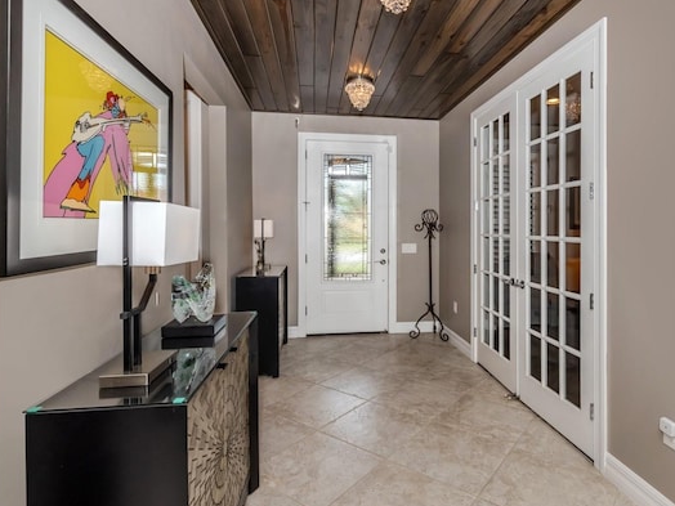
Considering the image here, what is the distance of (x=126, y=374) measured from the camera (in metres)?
1.08

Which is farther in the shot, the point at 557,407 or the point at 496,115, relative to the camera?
the point at 496,115

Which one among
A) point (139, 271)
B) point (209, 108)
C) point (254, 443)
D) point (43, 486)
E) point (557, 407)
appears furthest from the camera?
point (209, 108)

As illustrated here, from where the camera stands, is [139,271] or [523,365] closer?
[139,271]

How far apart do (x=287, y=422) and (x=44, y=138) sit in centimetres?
216

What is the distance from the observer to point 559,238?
2.43 metres

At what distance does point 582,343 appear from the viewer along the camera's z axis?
2259mm

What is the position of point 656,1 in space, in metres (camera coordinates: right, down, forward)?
(1.43, -1.13, 1.75)

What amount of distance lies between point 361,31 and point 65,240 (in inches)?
90.7

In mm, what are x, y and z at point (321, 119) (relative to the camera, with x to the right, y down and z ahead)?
(-208, -1598, 4387)

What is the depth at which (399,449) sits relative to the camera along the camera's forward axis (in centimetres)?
225

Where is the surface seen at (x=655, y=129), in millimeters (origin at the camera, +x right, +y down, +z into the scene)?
(1434, -565, 1775)

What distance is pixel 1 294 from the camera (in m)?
0.86

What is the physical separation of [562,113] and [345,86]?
5.84 ft

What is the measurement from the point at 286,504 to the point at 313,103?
3.60 meters

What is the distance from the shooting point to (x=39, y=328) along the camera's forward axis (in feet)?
3.22

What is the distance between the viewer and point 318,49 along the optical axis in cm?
278

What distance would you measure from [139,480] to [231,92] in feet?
10.0

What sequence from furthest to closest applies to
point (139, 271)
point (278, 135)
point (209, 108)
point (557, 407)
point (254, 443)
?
point (278, 135)
point (209, 108)
point (557, 407)
point (254, 443)
point (139, 271)

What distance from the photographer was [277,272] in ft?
12.1

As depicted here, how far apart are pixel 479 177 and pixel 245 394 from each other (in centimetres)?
290

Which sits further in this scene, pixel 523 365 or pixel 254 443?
pixel 523 365

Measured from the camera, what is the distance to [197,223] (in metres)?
1.32
